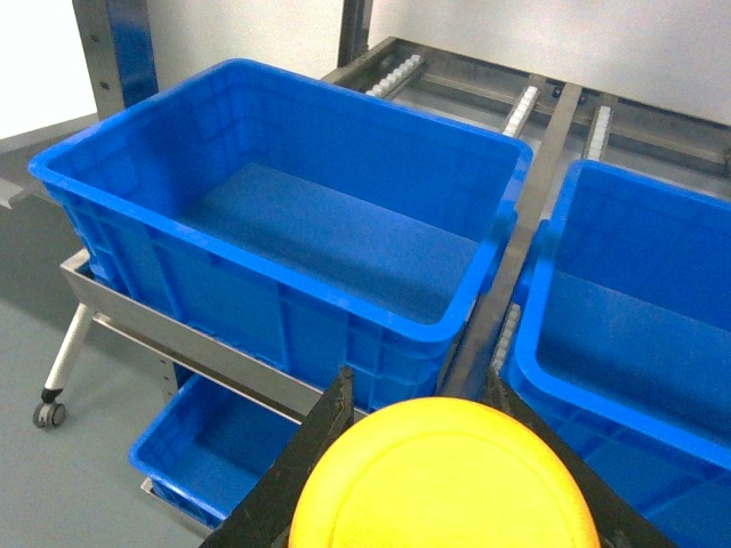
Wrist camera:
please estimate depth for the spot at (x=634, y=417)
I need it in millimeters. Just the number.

288

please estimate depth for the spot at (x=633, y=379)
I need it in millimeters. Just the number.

509

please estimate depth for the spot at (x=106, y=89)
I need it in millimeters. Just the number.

521

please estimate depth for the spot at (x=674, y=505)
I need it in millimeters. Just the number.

324

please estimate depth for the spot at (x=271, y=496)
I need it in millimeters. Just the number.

62

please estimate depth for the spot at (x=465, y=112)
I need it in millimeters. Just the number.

1130

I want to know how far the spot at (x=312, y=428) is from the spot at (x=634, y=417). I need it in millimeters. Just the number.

284

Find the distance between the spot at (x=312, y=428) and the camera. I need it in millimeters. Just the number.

72

